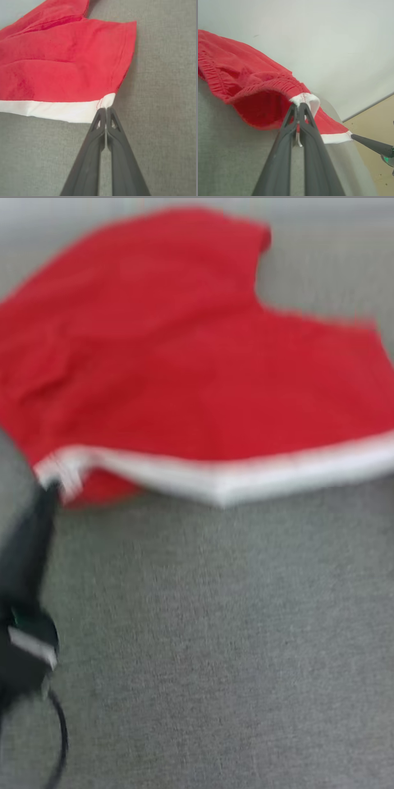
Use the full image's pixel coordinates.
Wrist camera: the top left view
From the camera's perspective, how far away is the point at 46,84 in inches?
8.11

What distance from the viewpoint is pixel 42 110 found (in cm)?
19.7

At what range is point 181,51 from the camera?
156 millimetres

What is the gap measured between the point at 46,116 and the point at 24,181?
0.11 meters

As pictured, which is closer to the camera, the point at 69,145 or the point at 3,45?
the point at 69,145

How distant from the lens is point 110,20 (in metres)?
0.22

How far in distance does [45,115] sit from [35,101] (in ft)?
0.10

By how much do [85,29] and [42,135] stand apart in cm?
17.4

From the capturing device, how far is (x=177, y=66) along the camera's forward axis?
152 millimetres

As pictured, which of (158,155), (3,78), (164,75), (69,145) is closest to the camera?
(158,155)

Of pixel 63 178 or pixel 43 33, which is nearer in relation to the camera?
pixel 63 178

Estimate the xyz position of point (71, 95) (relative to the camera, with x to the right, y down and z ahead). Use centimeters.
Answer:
(-3.6, -0.3, 18.7)

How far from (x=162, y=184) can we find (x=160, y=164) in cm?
2.0

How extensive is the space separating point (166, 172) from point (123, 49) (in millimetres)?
159

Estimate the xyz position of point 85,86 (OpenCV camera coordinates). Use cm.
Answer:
(-1.6, -1.6, 18.4)

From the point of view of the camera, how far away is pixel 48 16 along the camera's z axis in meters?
0.26

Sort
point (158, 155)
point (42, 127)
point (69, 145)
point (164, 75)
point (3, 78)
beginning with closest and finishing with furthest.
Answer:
point (158, 155) → point (164, 75) → point (69, 145) → point (42, 127) → point (3, 78)

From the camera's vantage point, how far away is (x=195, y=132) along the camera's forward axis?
126mm

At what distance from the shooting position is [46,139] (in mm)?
195

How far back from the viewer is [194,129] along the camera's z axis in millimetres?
127

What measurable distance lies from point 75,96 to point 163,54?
0.415 feet

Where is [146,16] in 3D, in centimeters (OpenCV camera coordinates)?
(7.1, -11.8, 19.2)
